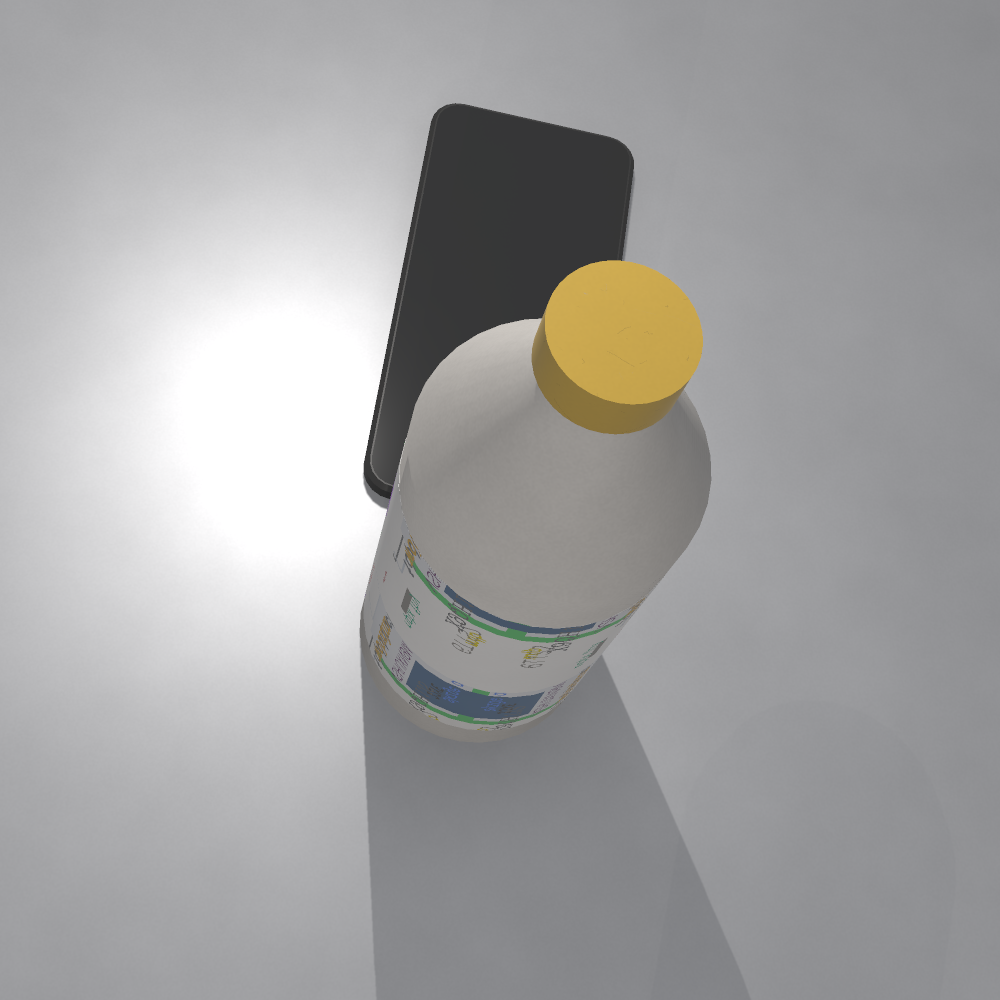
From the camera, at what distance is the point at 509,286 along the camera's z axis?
0.484 m

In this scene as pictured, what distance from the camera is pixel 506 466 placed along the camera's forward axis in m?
0.300

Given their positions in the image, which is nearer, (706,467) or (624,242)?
(706,467)

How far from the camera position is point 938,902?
439mm

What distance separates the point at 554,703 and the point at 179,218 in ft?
0.656

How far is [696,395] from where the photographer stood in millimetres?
490

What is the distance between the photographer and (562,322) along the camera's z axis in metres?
0.275

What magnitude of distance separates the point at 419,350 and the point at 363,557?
2.71 inches

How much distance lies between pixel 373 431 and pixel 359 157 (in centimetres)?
10.4

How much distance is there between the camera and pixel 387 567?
1.212 feet

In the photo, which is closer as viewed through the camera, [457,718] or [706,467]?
[706,467]

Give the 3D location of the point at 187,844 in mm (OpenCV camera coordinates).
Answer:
(-85, 94, 410)

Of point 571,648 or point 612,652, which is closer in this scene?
point 571,648

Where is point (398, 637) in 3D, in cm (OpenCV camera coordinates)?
(-2.6, 3.5, 38.6)

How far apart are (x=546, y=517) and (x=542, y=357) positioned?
0.039 m

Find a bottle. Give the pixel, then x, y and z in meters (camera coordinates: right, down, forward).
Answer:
(537, 504), at (0.008, 0.001, 0.301)

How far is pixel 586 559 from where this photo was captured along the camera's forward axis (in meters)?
0.309

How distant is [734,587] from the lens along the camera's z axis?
1.529 feet
